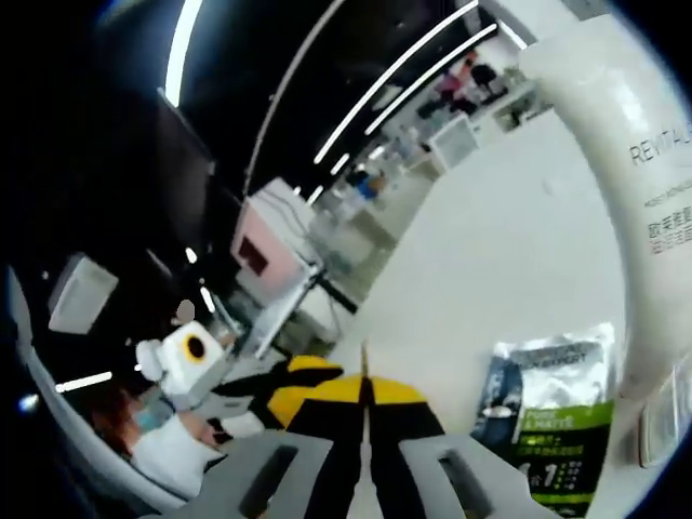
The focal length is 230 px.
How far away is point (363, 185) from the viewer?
2806 millimetres

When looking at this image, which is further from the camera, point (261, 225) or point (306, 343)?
point (306, 343)

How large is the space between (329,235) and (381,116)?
2.426 meters

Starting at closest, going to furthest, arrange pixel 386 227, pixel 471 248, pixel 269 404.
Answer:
pixel 269 404
pixel 471 248
pixel 386 227

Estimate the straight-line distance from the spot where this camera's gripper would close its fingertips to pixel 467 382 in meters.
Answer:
0.118

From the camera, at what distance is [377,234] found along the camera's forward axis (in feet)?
11.302

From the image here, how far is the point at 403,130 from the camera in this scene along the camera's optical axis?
11.889 ft

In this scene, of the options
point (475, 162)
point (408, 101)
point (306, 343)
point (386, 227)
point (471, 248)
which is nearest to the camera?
point (471, 248)

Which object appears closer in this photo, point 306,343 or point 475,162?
point 475,162

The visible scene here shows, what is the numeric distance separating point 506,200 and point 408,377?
353mm

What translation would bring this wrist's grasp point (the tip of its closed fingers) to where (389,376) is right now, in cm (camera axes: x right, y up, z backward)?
(2.7, -8.4, -14.9)

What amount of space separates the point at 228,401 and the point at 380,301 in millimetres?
367

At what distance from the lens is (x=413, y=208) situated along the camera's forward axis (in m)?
2.582

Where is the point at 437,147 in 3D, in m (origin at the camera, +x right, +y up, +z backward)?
(0.517, 0.826, -1.329)

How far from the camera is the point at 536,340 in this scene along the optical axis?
0.496ft

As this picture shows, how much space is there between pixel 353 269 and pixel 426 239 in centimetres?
323.9

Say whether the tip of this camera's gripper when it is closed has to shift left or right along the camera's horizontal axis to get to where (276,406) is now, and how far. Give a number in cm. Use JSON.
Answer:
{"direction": "left", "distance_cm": 7.0}

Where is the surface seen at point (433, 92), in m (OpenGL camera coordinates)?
(1.331, 3.269, -3.133)

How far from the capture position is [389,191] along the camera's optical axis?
100.81 inches

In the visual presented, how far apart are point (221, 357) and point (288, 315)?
29.3cm

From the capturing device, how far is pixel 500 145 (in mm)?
598

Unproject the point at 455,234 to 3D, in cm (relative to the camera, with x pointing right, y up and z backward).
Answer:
(19.0, 7.2, -42.9)

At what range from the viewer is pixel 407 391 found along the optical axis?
8.7 cm

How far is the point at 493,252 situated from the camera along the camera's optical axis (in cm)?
29.2

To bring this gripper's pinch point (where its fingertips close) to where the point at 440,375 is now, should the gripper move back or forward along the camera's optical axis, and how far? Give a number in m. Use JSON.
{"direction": "forward", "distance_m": 0.088}

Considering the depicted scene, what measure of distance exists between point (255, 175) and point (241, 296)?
224.4cm

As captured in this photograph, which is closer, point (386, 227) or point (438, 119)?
point (386, 227)
